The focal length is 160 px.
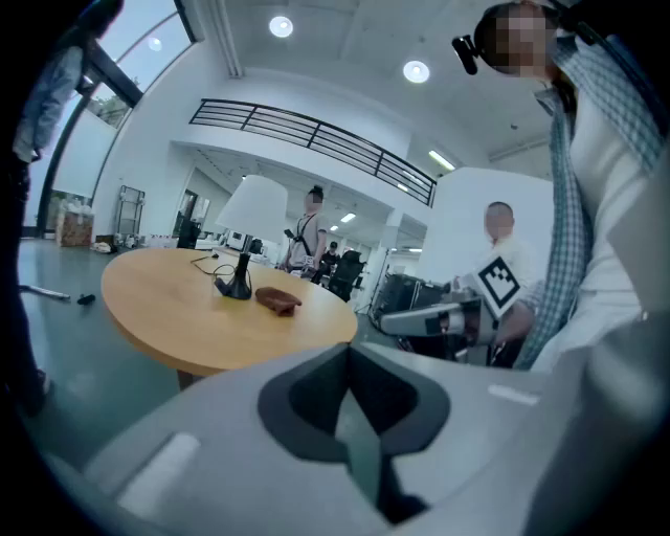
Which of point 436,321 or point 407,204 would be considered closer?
point 436,321

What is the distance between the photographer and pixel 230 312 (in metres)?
0.33

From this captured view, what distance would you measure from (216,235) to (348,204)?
4.48 m

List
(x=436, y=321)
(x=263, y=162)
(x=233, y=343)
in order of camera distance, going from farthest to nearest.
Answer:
(x=263, y=162) → (x=233, y=343) → (x=436, y=321)

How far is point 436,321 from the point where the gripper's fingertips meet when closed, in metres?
0.11

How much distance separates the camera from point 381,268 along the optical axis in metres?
2.65

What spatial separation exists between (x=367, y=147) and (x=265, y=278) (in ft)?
11.05

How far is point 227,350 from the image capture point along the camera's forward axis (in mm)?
215

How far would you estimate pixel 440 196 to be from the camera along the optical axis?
9.122ft

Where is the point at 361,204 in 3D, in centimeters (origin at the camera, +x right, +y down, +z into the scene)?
(49.8, -138.6, 339.0)

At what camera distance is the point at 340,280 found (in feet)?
7.00

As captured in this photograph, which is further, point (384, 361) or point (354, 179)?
point (354, 179)

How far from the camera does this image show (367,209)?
3571 millimetres

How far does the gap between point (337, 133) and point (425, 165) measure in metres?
2.25

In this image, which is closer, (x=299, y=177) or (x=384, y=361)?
(x=384, y=361)

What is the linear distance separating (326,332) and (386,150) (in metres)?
3.74

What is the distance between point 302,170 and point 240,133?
1.57 m

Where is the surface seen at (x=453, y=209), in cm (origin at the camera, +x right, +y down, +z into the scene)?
(202.9, -100.1, 235.4)

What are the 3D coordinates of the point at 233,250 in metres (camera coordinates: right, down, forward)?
(-2.126, -0.310, 2.818)

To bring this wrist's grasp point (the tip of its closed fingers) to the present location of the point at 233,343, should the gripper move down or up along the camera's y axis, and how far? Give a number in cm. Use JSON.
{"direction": "down", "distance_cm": 8.7}

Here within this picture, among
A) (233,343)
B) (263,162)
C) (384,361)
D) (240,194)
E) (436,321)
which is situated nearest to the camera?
(384,361)

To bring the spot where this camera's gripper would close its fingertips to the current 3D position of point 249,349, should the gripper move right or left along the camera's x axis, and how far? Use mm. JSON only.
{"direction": "left", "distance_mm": 170}

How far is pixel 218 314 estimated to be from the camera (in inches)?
11.70

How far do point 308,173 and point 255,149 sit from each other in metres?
1.14

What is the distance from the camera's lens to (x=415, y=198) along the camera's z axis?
115.79 inches

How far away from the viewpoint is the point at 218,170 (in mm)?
3413

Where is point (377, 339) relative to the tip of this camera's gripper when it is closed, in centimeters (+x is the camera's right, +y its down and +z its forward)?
(48.9, 91.8, 182.0)
